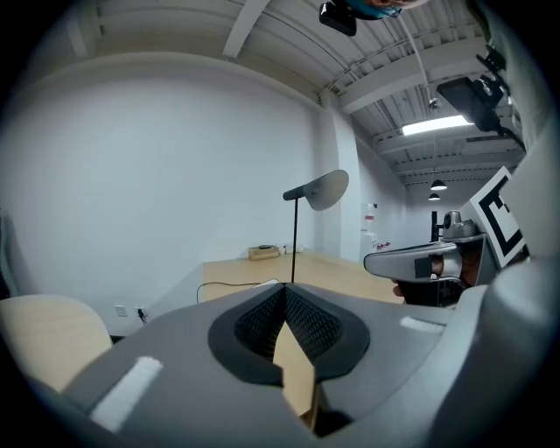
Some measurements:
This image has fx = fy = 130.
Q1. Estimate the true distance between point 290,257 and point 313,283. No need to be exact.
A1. 0.5m

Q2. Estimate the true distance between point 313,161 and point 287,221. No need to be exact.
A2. 0.8m

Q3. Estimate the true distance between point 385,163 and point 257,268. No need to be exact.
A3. 4.3m

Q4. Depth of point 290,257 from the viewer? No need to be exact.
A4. 1.1m

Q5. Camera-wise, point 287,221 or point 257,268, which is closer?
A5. Point 257,268

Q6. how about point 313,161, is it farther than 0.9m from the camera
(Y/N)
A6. Y

